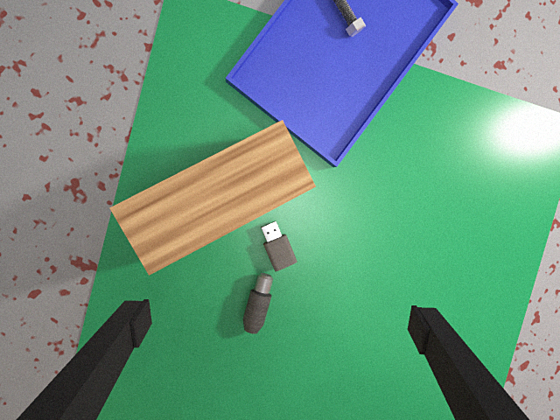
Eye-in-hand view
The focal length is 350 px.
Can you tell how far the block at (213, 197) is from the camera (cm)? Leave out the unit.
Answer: 19.7
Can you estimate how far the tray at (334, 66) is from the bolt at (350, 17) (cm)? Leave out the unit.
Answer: 3.3
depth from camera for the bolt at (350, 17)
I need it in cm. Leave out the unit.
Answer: 24.9
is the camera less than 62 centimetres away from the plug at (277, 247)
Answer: yes
